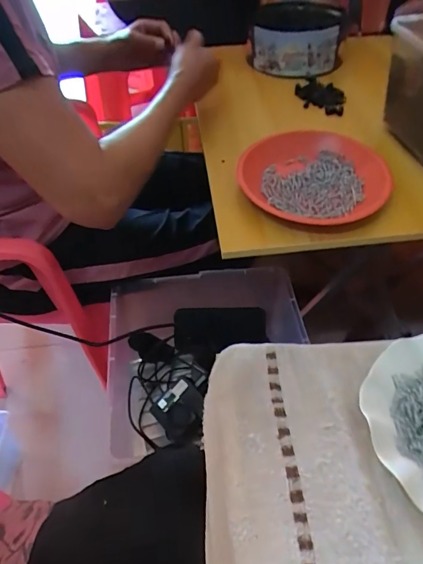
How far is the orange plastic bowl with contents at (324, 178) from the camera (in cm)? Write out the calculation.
Opposite edges: (236, 178), (392, 178)
Physical size ≈ 20.3 cm
Apparent size = 392 - 236 = 156 px
Focal length ≈ 410 px
Distance = focal length · physical size / apparent size = 410 · 20.3 / 156 = 53.4 cm
